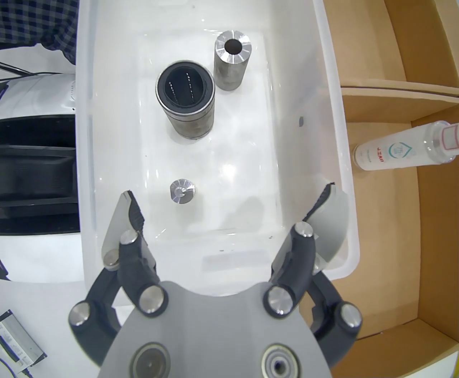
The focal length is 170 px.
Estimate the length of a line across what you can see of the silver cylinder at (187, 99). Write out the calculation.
Physical span ≈ 4.7 cm
Edge pixels: (157, 99), (214, 99)
Span in the image = 214 - 157 = 57 px
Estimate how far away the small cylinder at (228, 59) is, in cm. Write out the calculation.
Physical span ≈ 3.5 cm
Edge pixels: (214, 59), (248, 60)
Span in the image = √((248 - 214)² + (60 - 59)²) = 34 px
Depth = focal length · physical span / span in the image = 170 · 3.5 / 34 = 17.5 cm
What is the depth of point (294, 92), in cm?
17.5
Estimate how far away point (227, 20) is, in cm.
20.8
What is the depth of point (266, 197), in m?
0.218
